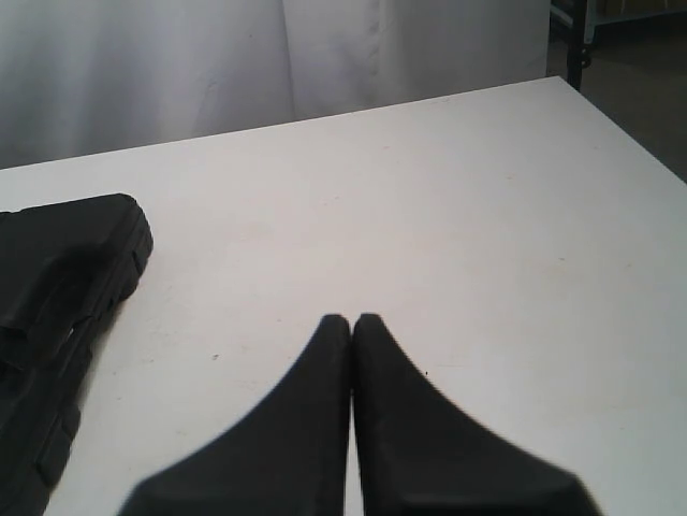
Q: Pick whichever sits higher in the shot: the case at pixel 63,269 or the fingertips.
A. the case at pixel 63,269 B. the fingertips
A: A
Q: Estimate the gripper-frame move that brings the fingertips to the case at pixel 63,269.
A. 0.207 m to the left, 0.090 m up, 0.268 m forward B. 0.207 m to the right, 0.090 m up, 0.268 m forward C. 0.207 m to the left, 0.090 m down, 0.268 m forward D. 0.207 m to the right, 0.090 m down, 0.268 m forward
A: C
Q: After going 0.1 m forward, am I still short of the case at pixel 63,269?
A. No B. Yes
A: B
